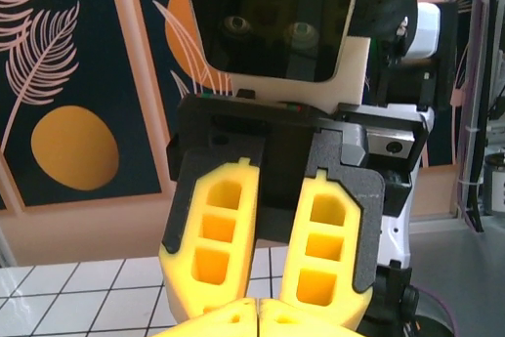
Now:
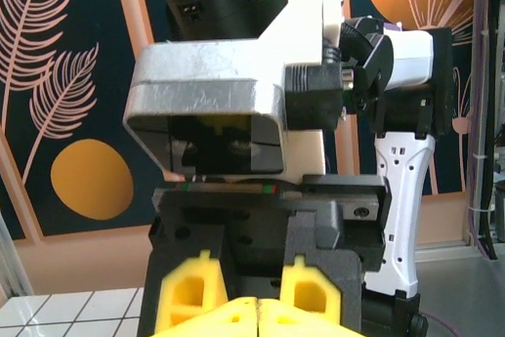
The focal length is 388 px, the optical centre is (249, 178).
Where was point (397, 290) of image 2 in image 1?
[391, 260]
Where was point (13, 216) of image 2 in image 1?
out of view
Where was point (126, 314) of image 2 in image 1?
[113, 285]
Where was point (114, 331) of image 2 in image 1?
[102, 302]
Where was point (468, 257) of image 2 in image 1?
[455, 229]
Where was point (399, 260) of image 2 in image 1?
[395, 230]
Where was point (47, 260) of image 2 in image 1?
[29, 231]
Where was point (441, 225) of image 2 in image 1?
[430, 197]
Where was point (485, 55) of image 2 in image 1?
[485, 24]
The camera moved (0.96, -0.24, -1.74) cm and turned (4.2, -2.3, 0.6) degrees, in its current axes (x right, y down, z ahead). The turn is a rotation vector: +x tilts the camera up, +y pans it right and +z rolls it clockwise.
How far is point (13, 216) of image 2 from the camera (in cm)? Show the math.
Match in image 1: out of view, so can't triangulate
Estimated depth ≈ 85.3 cm
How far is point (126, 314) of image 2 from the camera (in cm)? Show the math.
Match in image 1: (113, 285)
Lens distortion: small
Corrected for the turn = (113, 285) rotated by (-4.2, 2.3, -0.6) degrees = (129, 316)
Parallax in x = 129 - 126 = 3 px, too small to triangulate
Estimated depth ≈ 73.6 cm
